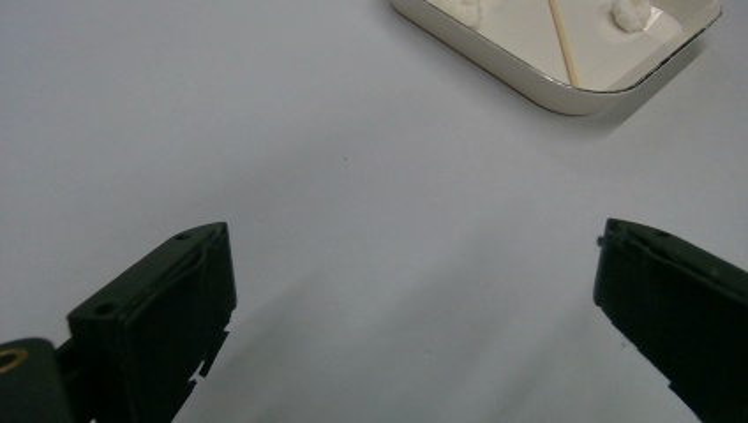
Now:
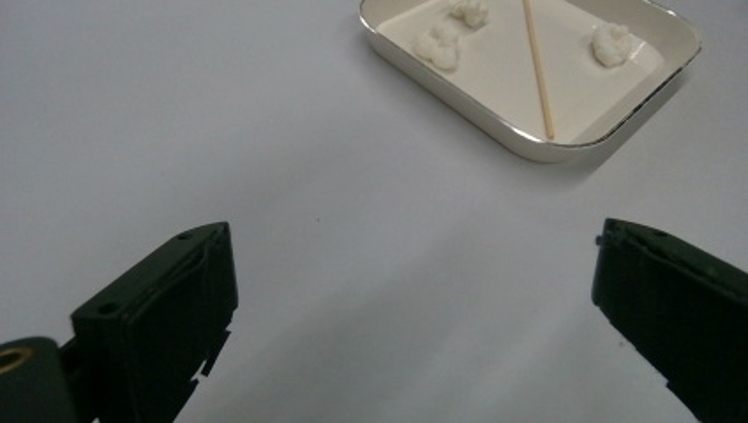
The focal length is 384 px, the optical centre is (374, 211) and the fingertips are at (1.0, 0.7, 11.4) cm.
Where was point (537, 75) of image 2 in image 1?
[558, 36]
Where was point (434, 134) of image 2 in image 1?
[459, 86]
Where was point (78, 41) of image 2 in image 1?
out of view
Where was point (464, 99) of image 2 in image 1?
[490, 47]
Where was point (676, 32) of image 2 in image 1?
[692, 2]
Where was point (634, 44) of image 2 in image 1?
[653, 11]
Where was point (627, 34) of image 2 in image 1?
[646, 1]
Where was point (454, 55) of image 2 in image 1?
[477, 13]
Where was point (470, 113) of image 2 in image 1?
[495, 63]
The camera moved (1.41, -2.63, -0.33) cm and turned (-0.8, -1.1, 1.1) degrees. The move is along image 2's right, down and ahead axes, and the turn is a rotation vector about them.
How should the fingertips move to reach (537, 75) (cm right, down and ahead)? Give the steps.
Same point in image 1: (558, 36)
Lens distortion: small
Corrected for the turn = (558, 36) rotated by (0.8, 1.1, -1.1) degrees = (565, 24)
Shift in y = 24 - 75 = -51 px
Pixels from centre = 24 - 211 = -187 px
Depth = (focal length * move down - pixels from centre * move ahead) / shift = (384 * (-2.63) - (-187) * (-0.33)) / (-51) = (-1009.92 - 61.71) / (-51) = -1071.63 / (-51) = 21.0 cm
Right of the camera = (x - centre x) * depth / focal length = (537 - 374) * 21.0 / 384 = 8.9 cm
Down from the camera = (y - centre y) * depth / focal length = (75 - 211) * 21.0 / 384 = -7.4 cm
Offset = (right, down, depth) - fingertips = (8.9, -7.4, 21.0) - (1.0, 0.7, 11.4) = (7.9, -8.1, 9.6) cm
If I closed now, would that point be between the fingertips? no
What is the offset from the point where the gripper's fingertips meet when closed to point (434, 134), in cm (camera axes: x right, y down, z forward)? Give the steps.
Same point in image 1: (459, 86)
Lens distortion: small
Corrected for the turn = (459, 86) rotated by (0.8, 1.1, -1.1) degrees = (465, 78)
Shift in y = 78 - 134 = -56 px
Pixels from centre = 78 - 211 = -133 px
Depth = (focal length * move down - pixels from centre * move ahead) / shift = (384 * (-2.63) - (-133) * (-0.33)) / (-56) = (-1009.92 - 43.89) / (-56) = -1053.81 / (-56) = 18.8 cm
Right of the camera = (x - centre x) * depth / focal length = (434 - 374) * 18.8 / 384 = 2.9 cm
Down from the camera = (y - centre y) * depth / focal length = (134 - 211) * 18.8 / 384 = -3.8 cm
Offset = (right, down, depth) - fingertips = (2.9, -3.8, 18.8) - (1.0, 0.7, 11.4) = (1.9, -4.5, 7.4) cm
If I closed now, would that point be between the fingertips? no
